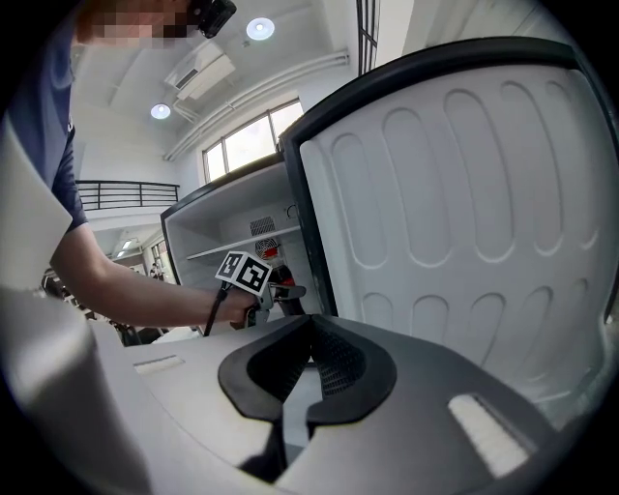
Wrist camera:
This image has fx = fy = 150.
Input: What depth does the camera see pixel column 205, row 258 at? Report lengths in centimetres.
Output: Approx. 41 cm.
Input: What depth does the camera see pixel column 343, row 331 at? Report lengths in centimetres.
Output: Approx. 7 cm.
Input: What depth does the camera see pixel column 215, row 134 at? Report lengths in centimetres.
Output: Approx. 318 cm.
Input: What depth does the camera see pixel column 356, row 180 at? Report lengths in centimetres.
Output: Approx. 14 cm.
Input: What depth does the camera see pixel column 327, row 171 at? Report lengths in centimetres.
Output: Approx. 15 cm.
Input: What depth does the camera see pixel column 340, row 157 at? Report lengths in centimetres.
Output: Approx. 14 cm.
